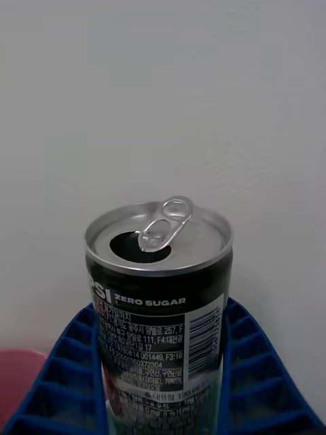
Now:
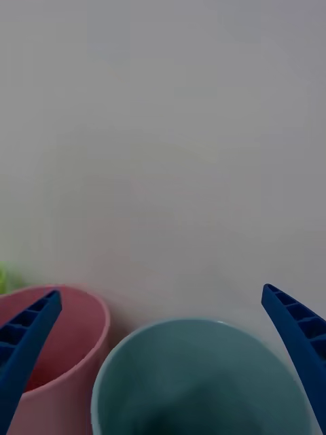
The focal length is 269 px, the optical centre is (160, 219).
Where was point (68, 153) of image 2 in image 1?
out of view
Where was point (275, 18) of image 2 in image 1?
out of view
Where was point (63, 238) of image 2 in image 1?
out of view
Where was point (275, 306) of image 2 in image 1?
on the gripper
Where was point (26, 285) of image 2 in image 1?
out of view
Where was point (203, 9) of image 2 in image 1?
out of view
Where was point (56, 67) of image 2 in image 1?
out of view
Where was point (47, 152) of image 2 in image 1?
out of view
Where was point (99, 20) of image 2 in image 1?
out of view
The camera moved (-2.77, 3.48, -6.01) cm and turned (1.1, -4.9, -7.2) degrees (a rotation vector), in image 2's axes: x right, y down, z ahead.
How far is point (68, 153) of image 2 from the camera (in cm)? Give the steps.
In image 1: out of view, so can't triangulate
Depth: about 31.6 cm
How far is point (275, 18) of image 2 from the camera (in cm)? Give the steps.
In image 1: out of view, so can't triangulate
Depth: about 21.7 cm
